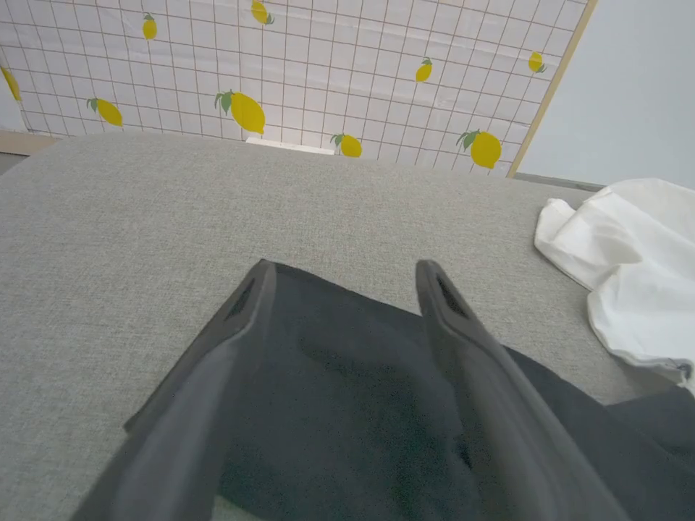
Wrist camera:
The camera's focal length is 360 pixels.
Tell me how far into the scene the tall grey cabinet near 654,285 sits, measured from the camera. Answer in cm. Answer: Can't see any tall grey cabinet.
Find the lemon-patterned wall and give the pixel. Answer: 274,64
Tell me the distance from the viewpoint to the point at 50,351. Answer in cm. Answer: 16.3
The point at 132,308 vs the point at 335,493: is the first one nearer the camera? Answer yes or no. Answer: No.
